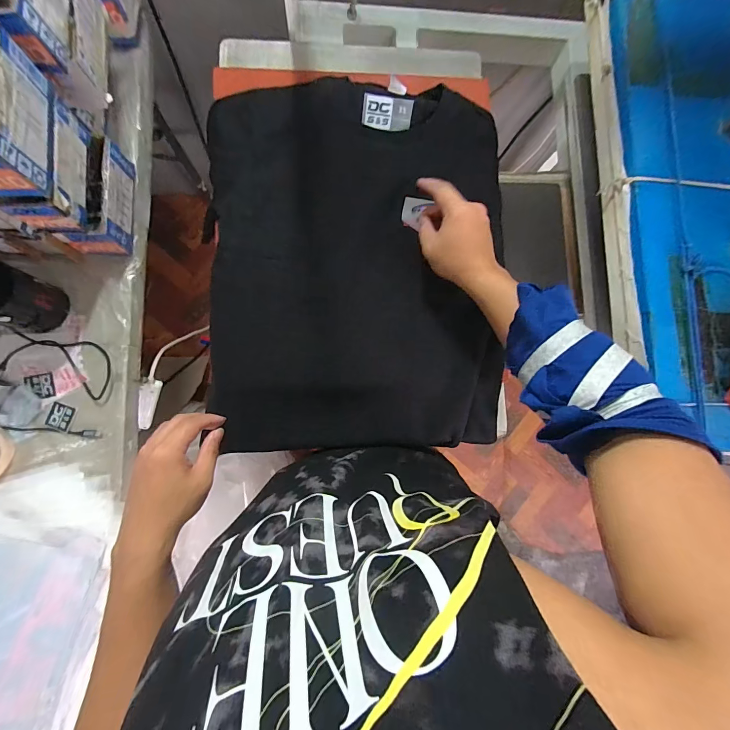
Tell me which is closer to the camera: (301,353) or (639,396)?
(639,396)

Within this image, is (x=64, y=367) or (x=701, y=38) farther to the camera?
(x=64, y=367)

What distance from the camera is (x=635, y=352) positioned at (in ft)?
1.315

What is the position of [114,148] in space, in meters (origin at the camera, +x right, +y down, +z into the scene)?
(-0.394, -0.340, 0.545)

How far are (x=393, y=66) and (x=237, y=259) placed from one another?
15.34 inches

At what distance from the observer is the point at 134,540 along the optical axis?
32.2 cm

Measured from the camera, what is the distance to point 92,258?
0.574 metres

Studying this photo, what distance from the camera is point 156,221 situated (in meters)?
1.318

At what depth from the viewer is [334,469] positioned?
1.190 ft

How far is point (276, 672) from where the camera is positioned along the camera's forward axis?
7.16 inches

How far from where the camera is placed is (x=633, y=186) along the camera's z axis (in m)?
0.398

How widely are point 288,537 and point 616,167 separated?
0.537 meters

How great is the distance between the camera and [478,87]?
0.522m

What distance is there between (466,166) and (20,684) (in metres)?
0.987

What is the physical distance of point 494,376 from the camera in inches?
18.86

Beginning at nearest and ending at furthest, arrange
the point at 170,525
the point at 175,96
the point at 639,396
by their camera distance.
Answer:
the point at 639,396 → the point at 170,525 → the point at 175,96

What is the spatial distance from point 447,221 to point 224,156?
316mm

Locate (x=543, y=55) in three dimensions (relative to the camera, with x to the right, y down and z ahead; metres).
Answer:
(0.354, -0.614, 0.689)

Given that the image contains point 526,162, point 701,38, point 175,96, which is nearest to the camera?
point 701,38

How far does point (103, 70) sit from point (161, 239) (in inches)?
36.58

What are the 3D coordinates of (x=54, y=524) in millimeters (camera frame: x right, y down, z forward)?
(-484, 247, 540)

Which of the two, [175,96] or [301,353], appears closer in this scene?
[301,353]

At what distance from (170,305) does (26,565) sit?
1.091 m
